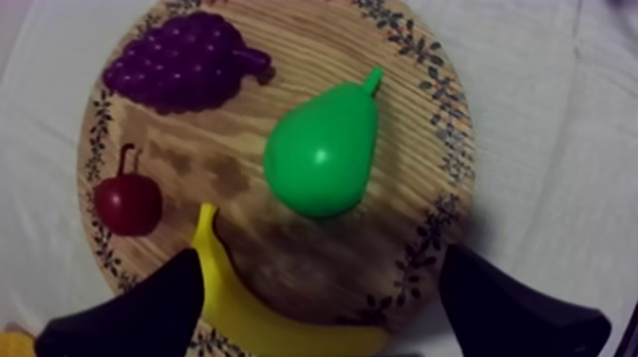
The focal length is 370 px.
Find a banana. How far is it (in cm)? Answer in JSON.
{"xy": [269, 335], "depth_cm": 21.8}
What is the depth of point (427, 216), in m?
0.237
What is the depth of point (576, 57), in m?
0.224
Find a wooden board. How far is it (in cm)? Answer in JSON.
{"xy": [344, 271], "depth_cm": 24.9}
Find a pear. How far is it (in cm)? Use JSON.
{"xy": [322, 140], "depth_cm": 19.8}
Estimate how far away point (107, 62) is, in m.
0.288
